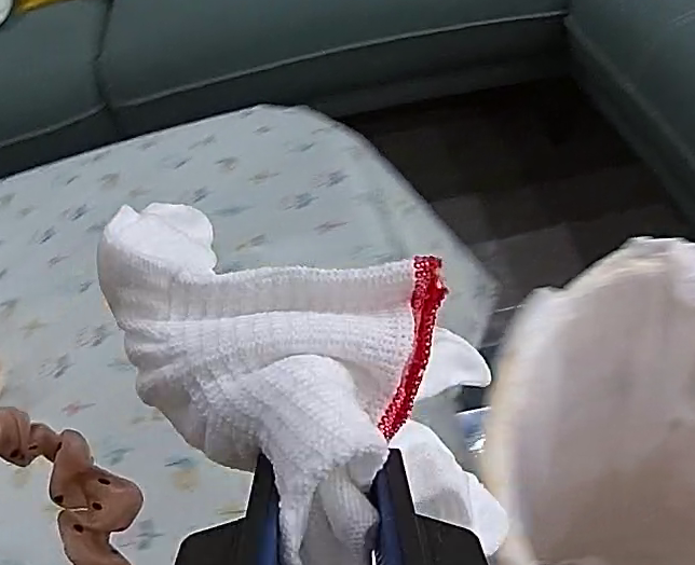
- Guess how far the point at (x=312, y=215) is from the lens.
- 0.434 m
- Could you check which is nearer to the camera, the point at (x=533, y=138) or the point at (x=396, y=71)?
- the point at (x=396, y=71)
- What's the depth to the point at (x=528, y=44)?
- 0.934 m
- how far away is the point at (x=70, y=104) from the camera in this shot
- 0.858 m
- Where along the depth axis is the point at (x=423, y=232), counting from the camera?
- 0.568 m
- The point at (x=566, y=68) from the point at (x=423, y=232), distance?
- 0.601 m
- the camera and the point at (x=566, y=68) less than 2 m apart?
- yes
